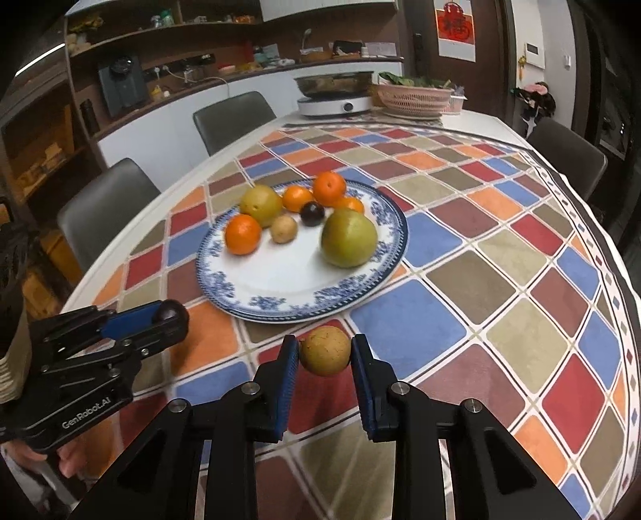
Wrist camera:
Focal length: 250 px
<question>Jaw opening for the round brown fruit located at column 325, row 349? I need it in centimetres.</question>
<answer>Around 2.4 centimetres</answer>
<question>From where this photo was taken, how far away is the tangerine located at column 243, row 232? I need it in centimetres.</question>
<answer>Around 22.3 centimetres</answer>
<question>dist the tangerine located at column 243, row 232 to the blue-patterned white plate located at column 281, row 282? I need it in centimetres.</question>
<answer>Around 6.2 centimetres</answer>
